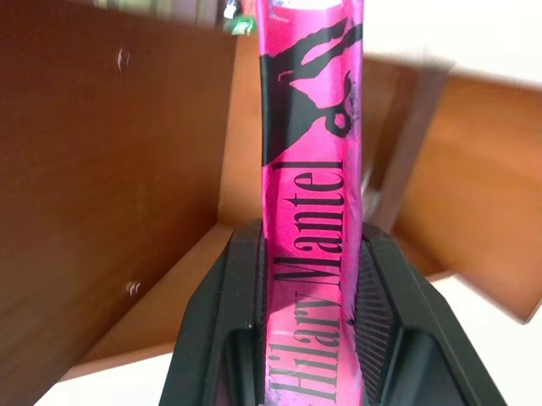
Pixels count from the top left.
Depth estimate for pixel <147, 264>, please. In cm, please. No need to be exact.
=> approx. 23 cm
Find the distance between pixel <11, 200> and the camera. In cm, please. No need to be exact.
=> approx. 12 cm
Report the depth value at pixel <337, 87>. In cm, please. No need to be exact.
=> approx. 7 cm
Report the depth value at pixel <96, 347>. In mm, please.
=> approx. 196 mm
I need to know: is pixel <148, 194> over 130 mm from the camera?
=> yes
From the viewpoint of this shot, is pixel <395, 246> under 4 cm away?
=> no
